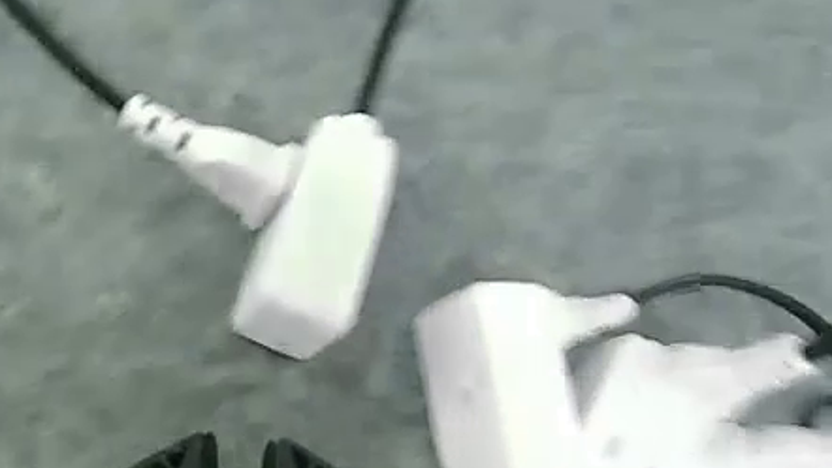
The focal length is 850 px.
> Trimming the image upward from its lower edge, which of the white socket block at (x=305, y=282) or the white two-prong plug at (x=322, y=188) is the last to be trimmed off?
the white two-prong plug
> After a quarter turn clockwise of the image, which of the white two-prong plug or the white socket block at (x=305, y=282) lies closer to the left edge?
the white socket block
